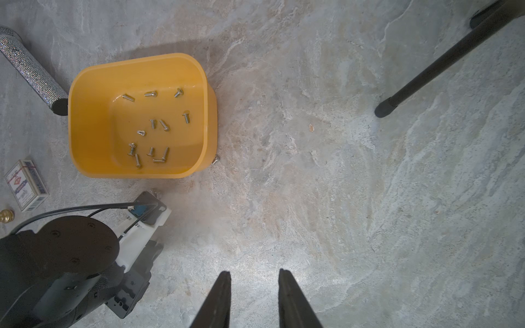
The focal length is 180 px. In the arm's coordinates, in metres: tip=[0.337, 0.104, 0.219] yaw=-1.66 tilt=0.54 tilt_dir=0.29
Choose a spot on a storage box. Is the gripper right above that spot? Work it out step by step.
Storage box: at (90, 121)
Going straight down, the gripper lands at: (283, 212)
Error right in the image: about -0.341 m
Error up in the image: about 0.144 m
Image right, in the arm's axes = (cos(yaw), sin(yaw)) = (cos(-1.66), sin(-1.66)) = (-0.089, -0.996)
Image up, in the arm's axes = (-sin(yaw), cos(yaw)) = (0.996, -0.089)
Move = error right * image right + error up * image up = -0.341 * (-0.089, -0.996) + 0.144 * (0.996, -0.089) = (0.174, 0.327) m
Goal = tip + move = (0.337, 0.104) + (0.174, 0.327) = (0.511, 0.431) m
Distance to move = sqrt(0.174^2 + 0.327^2) = 0.370 m
Lined up (within 0.02 m)? 0.370 >= 0.02, so no
